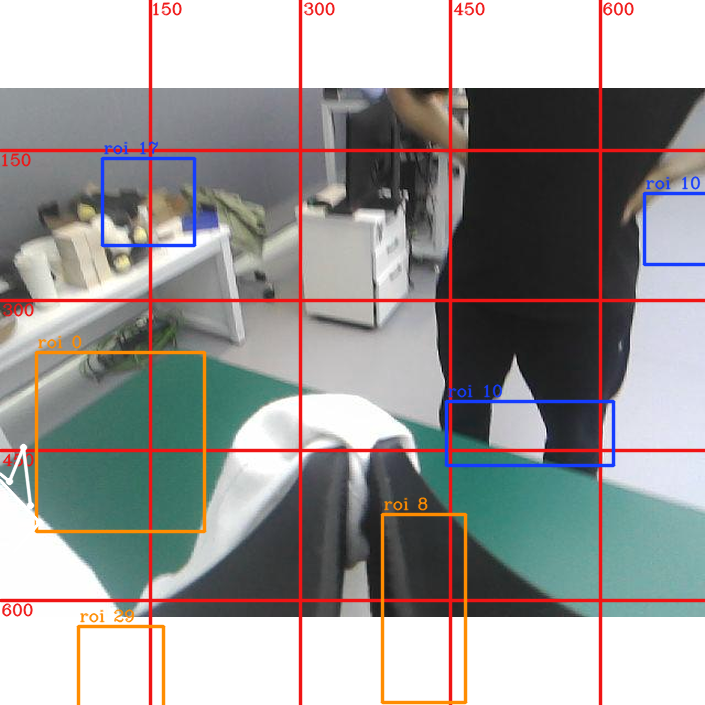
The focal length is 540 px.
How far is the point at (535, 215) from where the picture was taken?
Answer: 3.3 feet, roughly.
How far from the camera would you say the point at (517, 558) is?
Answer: I'd estimate 2.3 feet.
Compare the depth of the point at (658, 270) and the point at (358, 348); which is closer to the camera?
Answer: The point at (358, 348) is closest.
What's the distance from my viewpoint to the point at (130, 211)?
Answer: The point at (130, 211) sits about 7.5 feet away.
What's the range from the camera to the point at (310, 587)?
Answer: About 0.2 feet.
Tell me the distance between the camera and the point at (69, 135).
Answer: It's roughly 8.1 feet from the lens.
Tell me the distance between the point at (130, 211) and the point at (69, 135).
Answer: It comes to 1.7 feet.
